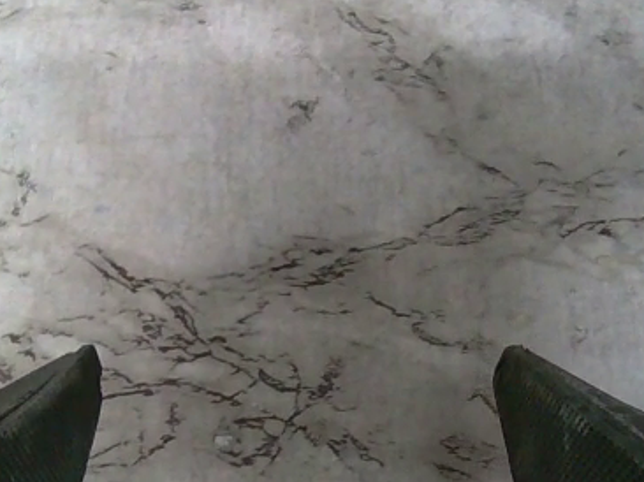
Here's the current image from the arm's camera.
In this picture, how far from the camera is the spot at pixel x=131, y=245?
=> 18.9 cm
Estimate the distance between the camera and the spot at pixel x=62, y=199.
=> 19.3 cm
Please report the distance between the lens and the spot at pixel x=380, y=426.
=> 17.5 cm
